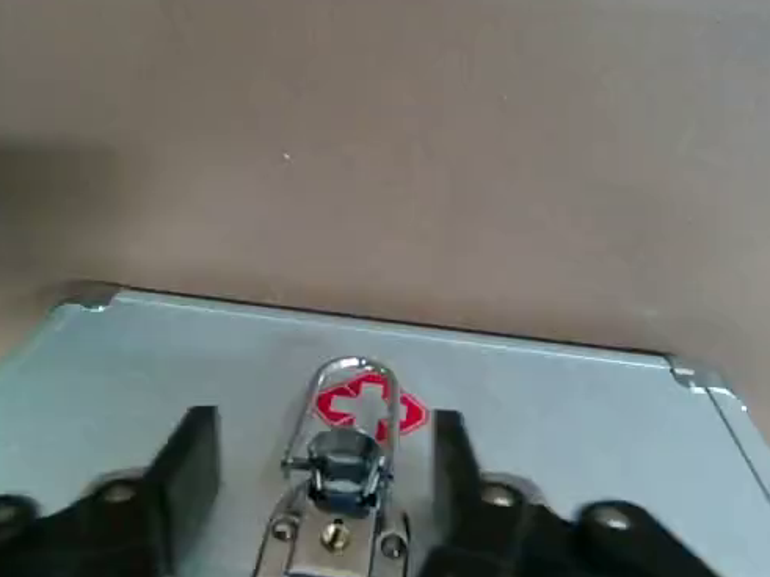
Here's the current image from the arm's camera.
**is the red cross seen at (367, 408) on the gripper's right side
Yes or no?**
Yes.

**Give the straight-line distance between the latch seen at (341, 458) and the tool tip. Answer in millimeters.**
19 mm.

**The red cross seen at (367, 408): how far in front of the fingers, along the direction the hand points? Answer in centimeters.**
2.1 cm.

